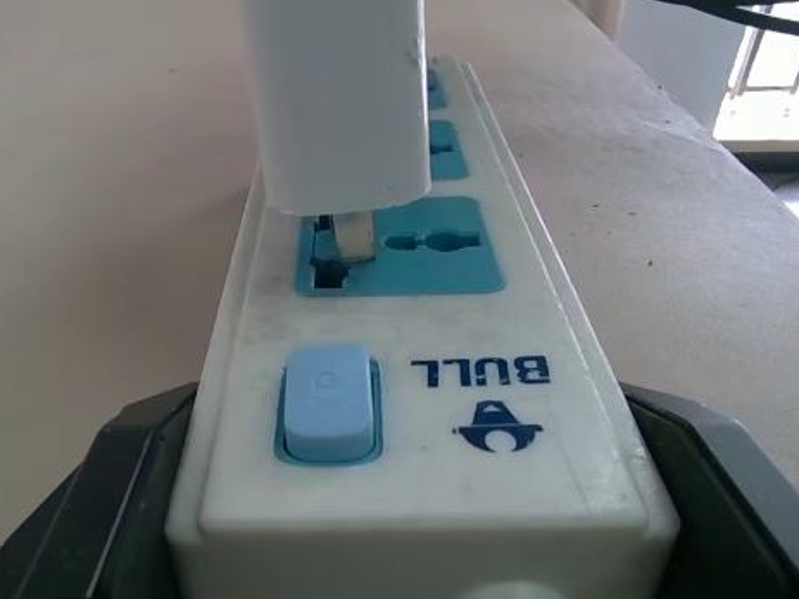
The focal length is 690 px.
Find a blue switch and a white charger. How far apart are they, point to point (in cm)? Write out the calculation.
Blue switch: pixel (330, 406), depth ≈ 8.3 cm
White charger: pixel (332, 68), depth ≈ 8.2 cm
Difference in the image plane ≈ 4.1 cm
Depth difference = 8.3 - 8.2 = 0.1 cm
Straight-line distance = sqrt(difference in the image plane^2 + depth difference^2) = sqrt(4.1^2 + 0.1^2) = 4.1 cm
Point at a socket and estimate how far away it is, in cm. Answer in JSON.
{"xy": [399, 259], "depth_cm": 11.6}
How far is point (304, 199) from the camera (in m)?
0.097
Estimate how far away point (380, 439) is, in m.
0.084
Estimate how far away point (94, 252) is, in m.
0.188
